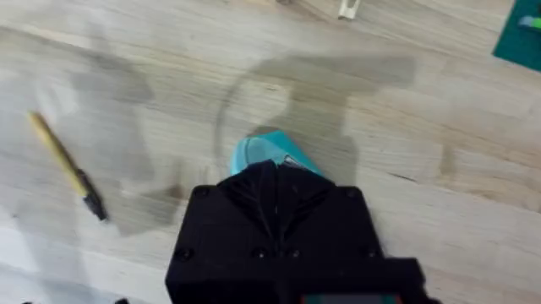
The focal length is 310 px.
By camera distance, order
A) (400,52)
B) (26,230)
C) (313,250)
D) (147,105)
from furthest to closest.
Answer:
(26,230) > (147,105) > (400,52) > (313,250)

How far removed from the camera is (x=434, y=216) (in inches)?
13.52

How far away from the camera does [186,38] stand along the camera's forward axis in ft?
1.09

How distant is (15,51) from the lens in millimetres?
344

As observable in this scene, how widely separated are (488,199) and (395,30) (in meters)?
0.21

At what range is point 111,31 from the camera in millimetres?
336

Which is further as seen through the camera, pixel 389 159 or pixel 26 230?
pixel 26 230

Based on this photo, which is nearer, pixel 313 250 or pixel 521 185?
pixel 313 250

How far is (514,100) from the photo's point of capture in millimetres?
323

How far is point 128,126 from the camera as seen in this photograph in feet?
1.14

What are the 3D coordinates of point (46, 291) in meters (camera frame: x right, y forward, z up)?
(-0.278, 0.377, -0.177)

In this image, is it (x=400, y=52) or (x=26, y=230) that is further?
(x=26, y=230)

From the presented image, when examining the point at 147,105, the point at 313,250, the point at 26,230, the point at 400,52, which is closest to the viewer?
the point at 313,250

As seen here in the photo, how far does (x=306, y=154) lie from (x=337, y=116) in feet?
0.17

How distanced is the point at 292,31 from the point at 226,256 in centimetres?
26.4

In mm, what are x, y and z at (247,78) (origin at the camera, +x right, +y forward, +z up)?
(-29, 335, 74)

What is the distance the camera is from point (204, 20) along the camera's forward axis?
33.0 centimetres

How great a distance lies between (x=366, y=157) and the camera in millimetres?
339

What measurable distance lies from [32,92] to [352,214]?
380 mm

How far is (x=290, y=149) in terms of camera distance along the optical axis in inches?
12.39

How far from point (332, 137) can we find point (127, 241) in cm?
26.8

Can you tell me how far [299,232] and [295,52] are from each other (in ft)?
0.77

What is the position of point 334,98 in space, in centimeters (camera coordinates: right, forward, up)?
(6.5, 33.3, 5.3)
